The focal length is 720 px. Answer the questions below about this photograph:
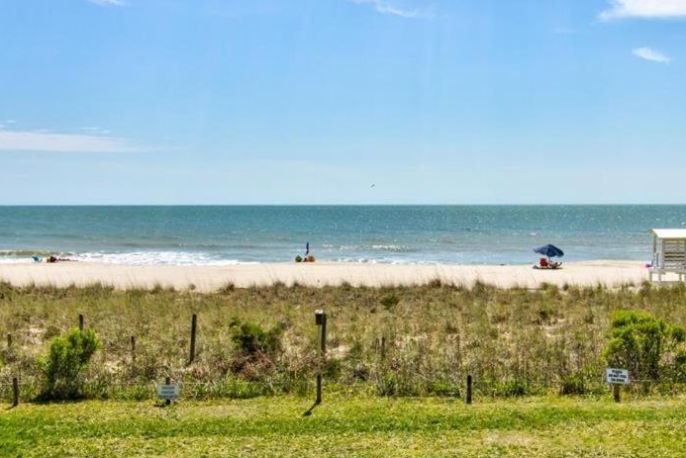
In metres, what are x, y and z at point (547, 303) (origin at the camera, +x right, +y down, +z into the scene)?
(5.27, 1.92, 18.32)

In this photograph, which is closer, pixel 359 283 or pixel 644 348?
pixel 644 348

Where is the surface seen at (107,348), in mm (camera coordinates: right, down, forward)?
(-4083, 2084, 12541)

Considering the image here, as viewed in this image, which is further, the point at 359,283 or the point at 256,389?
the point at 359,283

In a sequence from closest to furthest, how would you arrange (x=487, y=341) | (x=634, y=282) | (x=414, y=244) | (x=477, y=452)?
(x=477, y=452), (x=487, y=341), (x=634, y=282), (x=414, y=244)

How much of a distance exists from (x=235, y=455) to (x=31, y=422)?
259 cm

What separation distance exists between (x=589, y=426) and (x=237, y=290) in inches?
663

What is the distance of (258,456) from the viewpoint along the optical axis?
6.75m

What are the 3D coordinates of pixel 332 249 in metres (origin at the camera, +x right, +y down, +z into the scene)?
(-0.88, 1.74, 59.08)

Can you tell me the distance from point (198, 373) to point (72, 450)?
3214 mm

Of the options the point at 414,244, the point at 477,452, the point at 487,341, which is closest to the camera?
the point at 477,452

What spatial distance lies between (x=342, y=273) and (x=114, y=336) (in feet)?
66.5

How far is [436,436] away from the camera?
7.27 m

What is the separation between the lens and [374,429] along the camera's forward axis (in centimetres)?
751

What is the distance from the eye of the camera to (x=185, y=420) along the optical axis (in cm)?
787

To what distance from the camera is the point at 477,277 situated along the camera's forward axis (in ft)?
90.1

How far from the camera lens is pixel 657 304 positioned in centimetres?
1731

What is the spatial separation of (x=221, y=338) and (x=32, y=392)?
4.50 metres

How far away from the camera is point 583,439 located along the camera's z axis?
7050 mm

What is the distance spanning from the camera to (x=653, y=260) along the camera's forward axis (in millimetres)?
23709

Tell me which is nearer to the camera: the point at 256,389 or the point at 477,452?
the point at 477,452

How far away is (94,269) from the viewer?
36.3m

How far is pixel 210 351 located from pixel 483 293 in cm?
1099
